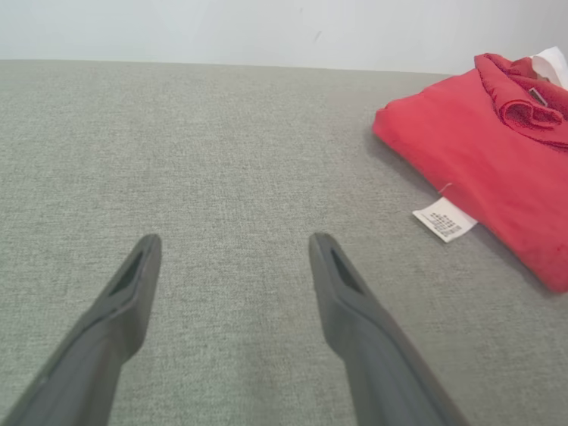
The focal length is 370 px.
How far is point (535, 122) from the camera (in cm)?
27.9
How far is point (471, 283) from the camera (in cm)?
19.6
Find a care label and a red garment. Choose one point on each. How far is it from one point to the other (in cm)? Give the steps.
Care label: at (444, 217), depth: about 22.7 cm
Red garment: at (528, 161), depth: about 24.6 cm
Gap in the image plane: about 8.2 cm
Depth gap = 24.6 - 22.7 = 1.9 cm
Straight-line distance = sqrt(gap in the image plane^2 + depth gap^2) = sqrt(8.2^2 + 1.9^2) = 8.4 cm
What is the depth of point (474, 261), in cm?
20.6
